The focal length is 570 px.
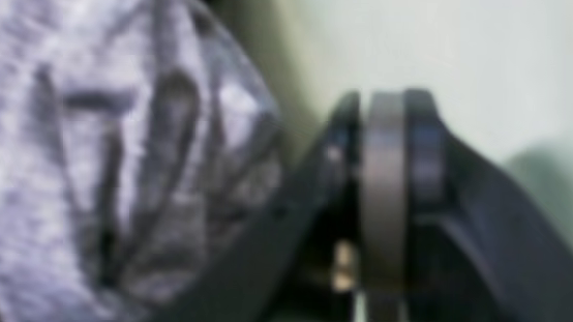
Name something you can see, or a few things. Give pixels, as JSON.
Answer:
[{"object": "T-shirt", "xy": [11, 101]}]

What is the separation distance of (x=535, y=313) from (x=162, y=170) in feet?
0.41

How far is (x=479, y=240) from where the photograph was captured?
7.2cm

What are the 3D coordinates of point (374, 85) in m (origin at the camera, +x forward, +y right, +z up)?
(0.172, 0.028, 0.023)

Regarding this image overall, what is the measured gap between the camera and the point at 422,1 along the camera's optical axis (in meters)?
0.17

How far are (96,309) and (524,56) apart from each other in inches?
5.20

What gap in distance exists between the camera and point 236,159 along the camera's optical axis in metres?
0.17

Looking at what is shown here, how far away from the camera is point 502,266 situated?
2.62 inches

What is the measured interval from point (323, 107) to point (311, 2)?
0.132 feet

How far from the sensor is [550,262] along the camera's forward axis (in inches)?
2.62

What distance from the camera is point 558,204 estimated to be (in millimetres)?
134

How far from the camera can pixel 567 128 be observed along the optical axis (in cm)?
13.8

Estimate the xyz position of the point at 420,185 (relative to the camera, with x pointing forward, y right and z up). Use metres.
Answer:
(0.088, 0.021, -0.004)

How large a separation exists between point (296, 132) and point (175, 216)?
0.144 ft

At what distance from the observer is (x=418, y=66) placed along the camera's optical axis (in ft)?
0.55
